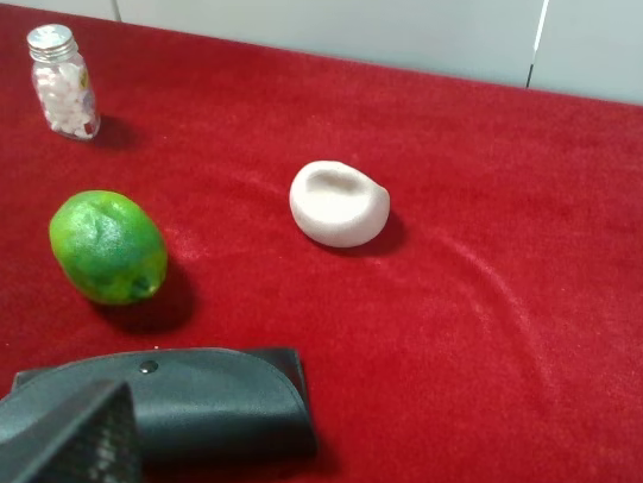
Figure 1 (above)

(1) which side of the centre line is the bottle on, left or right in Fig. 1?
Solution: Left.
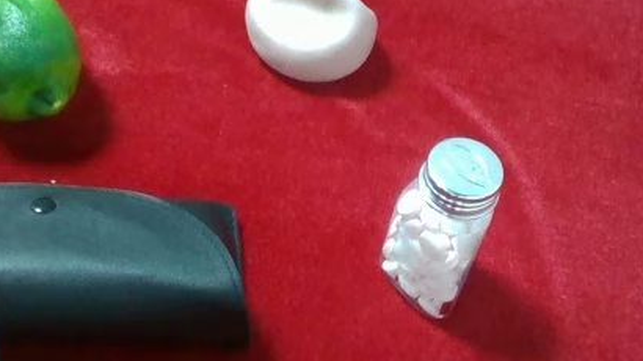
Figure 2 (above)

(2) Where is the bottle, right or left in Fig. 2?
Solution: Right.
